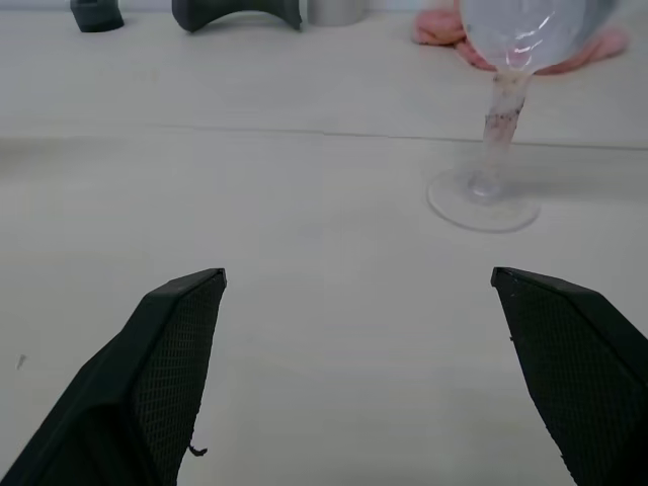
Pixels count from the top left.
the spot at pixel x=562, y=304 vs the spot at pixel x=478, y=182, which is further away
The spot at pixel x=478, y=182 is further.
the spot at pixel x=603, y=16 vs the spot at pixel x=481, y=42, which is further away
The spot at pixel x=481, y=42 is further.
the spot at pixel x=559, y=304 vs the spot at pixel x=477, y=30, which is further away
The spot at pixel x=477, y=30 is further.
